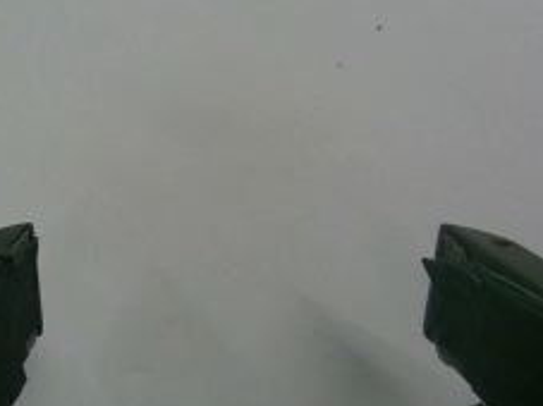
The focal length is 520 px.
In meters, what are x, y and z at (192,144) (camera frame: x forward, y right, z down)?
(0.153, -0.024, -0.017)

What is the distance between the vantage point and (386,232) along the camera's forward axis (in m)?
0.146

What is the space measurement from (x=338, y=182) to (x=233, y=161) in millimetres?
30

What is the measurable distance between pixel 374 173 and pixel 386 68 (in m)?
0.045

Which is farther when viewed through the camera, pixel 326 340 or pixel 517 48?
pixel 517 48

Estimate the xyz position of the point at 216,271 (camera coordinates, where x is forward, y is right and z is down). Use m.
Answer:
(0.132, -0.014, 0.017)

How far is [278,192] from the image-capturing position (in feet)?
0.486

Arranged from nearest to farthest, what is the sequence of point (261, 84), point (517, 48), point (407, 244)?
point (407, 244) → point (261, 84) → point (517, 48)

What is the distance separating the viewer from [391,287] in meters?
0.137

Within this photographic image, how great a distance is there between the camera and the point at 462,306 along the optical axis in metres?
0.088

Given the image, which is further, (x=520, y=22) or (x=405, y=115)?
(x=520, y=22)

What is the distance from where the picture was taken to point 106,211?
13.7 centimetres

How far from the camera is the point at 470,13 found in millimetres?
203

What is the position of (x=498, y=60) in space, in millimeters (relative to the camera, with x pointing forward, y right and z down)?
(190, 75, -48)

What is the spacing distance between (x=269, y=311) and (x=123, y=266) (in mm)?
39

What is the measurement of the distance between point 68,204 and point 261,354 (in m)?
0.066

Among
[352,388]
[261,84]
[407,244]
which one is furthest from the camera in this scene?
[261,84]

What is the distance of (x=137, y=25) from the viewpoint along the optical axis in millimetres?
179

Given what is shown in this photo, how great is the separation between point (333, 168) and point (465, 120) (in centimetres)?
4.8

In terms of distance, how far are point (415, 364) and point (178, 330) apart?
0.056m

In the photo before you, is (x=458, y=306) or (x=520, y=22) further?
(x=520, y=22)

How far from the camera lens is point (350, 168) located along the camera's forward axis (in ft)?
0.512

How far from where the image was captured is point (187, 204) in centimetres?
14.2
